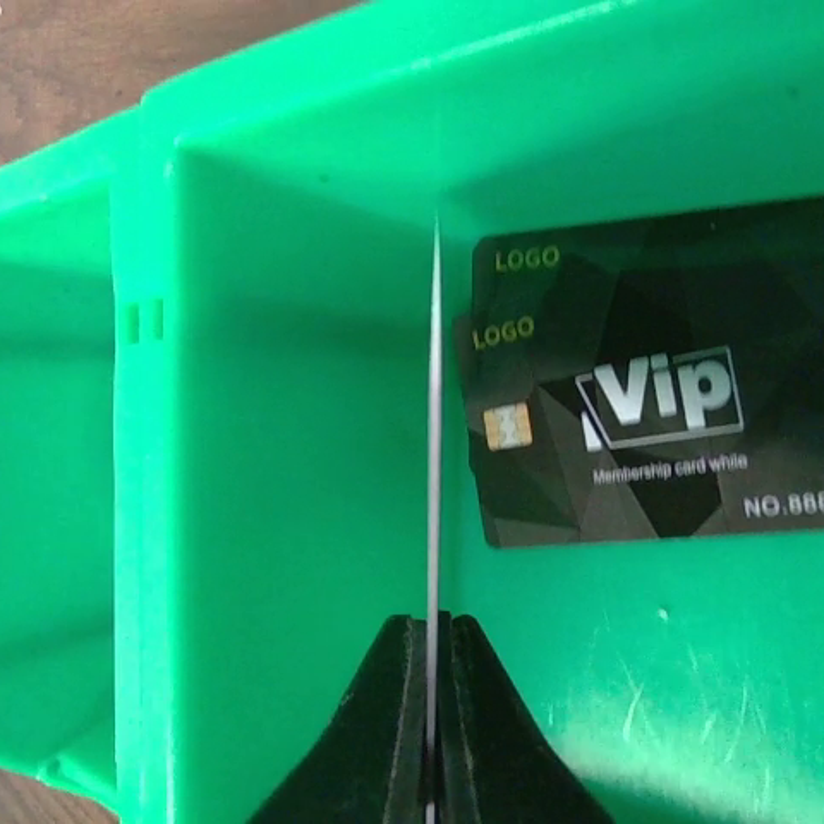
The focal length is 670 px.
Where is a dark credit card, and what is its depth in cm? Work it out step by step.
Location: (727, 369)
Edge pixels: (703, 214), (723, 533)
Size in the image = sqrt((723 - 703)^2 + (533 - 214)^2) = 320 px
Physical size ≈ 5.9 cm
Depth = focal length * physical size / size in the image = 670 * 5.9 / 320 = 12.4 cm
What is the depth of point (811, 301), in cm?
11.3
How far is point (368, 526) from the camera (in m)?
0.128
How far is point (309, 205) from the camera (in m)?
0.111
